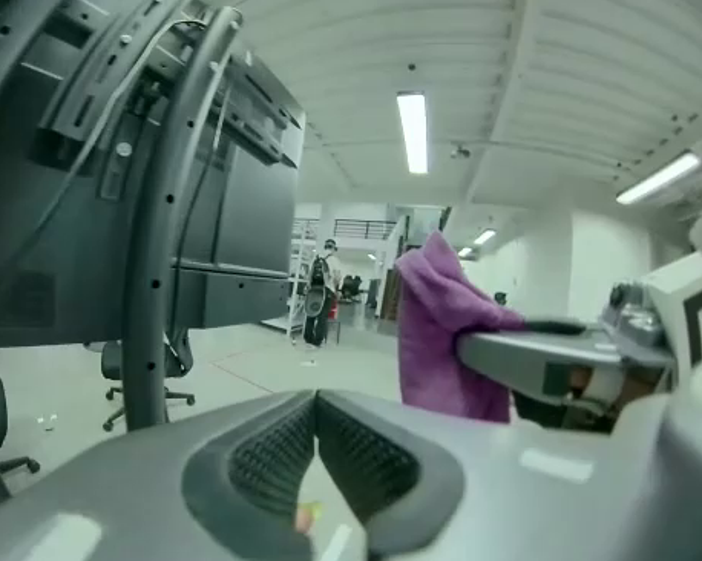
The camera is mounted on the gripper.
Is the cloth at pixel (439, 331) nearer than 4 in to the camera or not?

no

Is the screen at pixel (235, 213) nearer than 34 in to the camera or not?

yes

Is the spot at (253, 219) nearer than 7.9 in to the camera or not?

no

